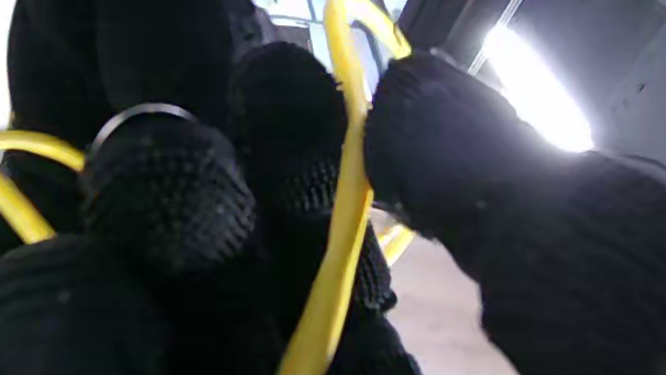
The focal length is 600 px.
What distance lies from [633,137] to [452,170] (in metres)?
3.849

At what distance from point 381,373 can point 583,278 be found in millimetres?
47

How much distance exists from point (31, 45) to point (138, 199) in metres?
0.095

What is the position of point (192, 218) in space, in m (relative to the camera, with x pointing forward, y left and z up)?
(0.077, 0.018, -0.004)

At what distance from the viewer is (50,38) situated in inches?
5.57

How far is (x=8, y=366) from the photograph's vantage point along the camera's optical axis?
2.33 inches

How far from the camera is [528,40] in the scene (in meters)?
4.472

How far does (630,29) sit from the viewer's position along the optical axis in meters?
3.666

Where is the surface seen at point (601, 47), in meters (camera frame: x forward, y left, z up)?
(3.846, -1.607, 0.861)

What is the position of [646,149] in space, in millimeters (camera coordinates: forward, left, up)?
(3475, -1645, 222)

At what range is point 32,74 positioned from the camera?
0.480 feet

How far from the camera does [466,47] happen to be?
487.5 cm

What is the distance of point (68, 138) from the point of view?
5.98 inches

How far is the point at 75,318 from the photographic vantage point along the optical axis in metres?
0.064

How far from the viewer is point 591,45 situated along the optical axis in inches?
154.44

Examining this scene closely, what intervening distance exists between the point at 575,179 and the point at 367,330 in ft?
0.157
